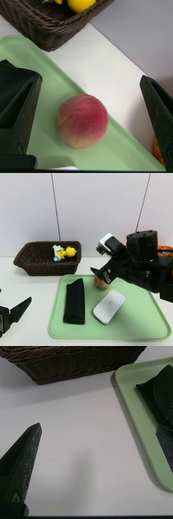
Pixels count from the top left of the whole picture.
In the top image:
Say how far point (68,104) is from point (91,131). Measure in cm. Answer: 4.3 centimeters
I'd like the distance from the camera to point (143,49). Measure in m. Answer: 0.347 meters
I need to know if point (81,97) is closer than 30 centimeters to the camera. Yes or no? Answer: yes
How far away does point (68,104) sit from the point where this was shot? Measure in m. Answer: 0.189 meters
